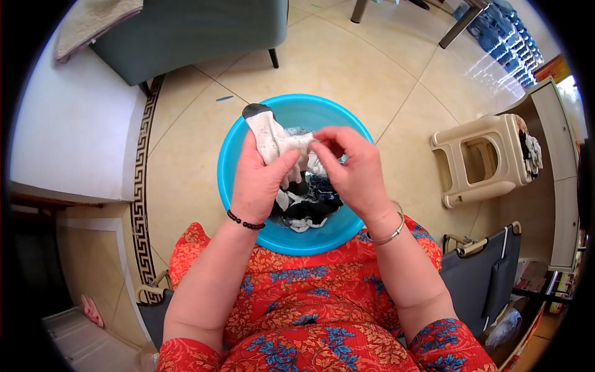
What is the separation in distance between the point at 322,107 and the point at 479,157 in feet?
3.66

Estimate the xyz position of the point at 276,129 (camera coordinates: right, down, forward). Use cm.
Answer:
(-3.5, -7.9, 25.5)

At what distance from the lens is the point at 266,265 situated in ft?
1.18

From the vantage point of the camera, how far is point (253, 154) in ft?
0.79

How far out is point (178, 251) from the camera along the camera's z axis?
280 millimetres

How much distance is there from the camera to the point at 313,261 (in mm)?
396

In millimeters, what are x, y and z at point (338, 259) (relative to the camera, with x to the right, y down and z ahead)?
(80, 158, 391)

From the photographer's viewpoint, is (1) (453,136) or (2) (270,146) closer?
(2) (270,146)

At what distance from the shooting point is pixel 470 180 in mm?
720

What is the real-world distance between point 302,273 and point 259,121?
1.109 feet

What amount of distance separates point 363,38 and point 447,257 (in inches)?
47.86

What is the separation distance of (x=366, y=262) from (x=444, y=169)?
2.433ft

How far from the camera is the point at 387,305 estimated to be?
0.30m

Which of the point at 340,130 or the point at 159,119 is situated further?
the point at 159,119

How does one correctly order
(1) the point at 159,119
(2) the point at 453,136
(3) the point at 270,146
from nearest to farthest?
(3) the point at 270,146 < (2) the point at 453,136 < (1) the point at 159,119

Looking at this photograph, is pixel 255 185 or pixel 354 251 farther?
pixel 354 251

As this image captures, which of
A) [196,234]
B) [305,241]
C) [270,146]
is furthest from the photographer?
[305,241]

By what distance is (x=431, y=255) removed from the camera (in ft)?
0.90

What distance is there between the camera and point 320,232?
1.495 ft

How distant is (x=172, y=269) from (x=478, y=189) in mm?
1113

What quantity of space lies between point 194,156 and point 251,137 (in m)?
0.63

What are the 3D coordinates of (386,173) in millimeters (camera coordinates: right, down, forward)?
(364, -58, 759)

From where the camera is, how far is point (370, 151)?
20.4 cm
